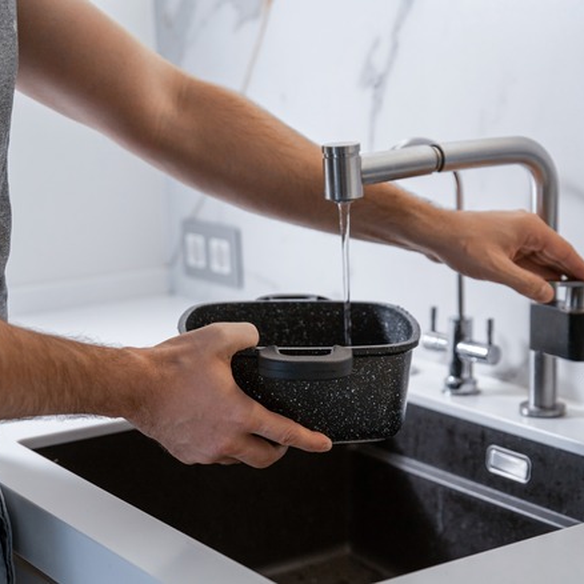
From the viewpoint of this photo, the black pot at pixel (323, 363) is 157.3 cm away.
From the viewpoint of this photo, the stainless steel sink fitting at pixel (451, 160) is 181.1 cm away.
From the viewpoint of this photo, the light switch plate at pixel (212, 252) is 264.1 cm away.
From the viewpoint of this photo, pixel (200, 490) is 208.5 cm away.
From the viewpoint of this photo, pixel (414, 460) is 207.7 cm away.
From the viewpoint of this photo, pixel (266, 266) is 250.7 cm away.
